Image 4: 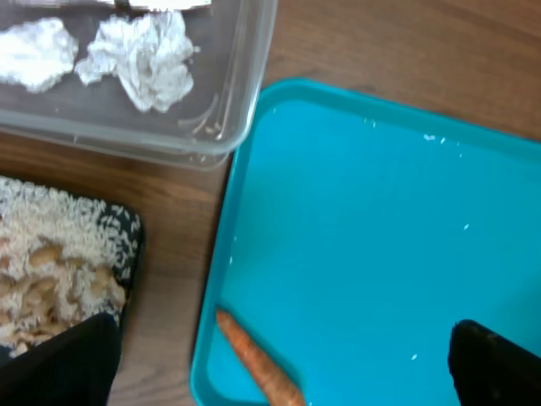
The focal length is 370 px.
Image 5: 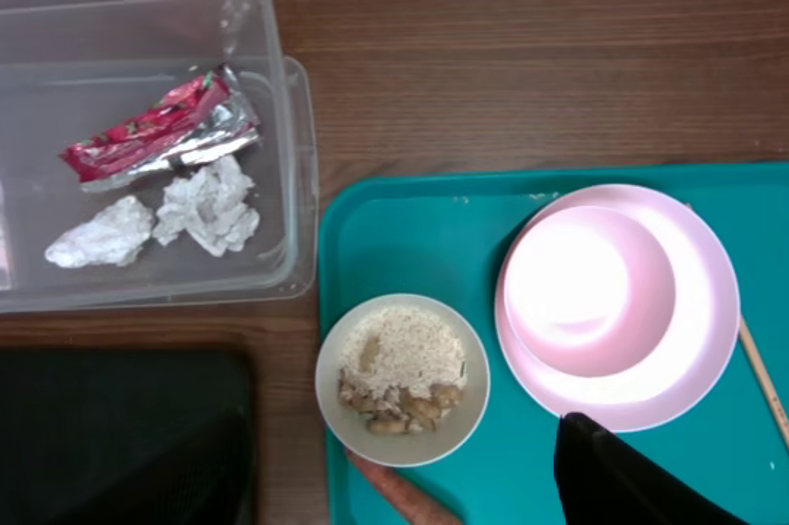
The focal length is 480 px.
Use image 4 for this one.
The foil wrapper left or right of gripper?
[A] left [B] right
[A] left
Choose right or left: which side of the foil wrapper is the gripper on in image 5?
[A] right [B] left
[A] right
